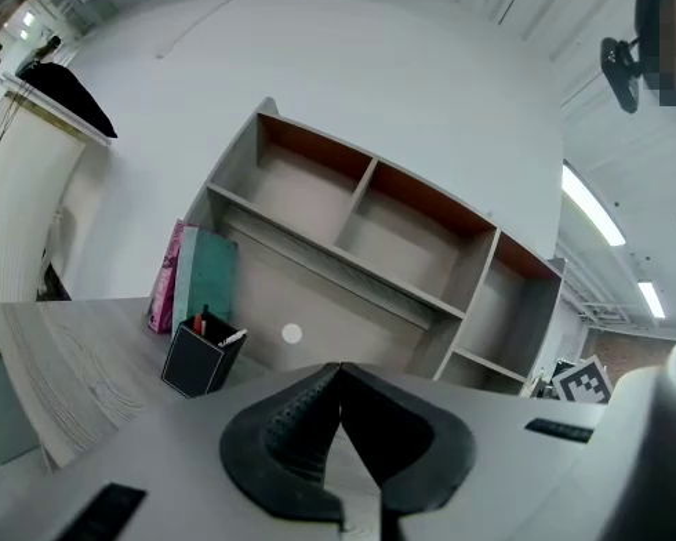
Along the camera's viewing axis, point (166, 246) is 0.521 m out.
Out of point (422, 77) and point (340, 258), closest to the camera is point (340, 258).
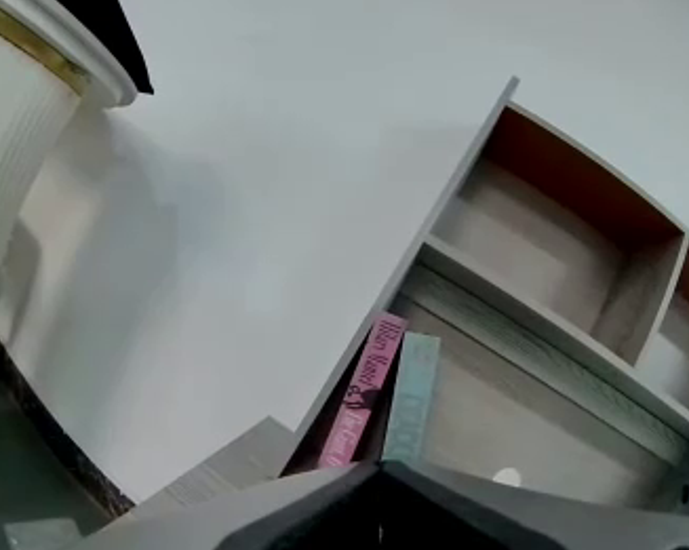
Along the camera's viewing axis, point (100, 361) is 0.556 m out.
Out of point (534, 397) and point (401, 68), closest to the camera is point (534, 397).
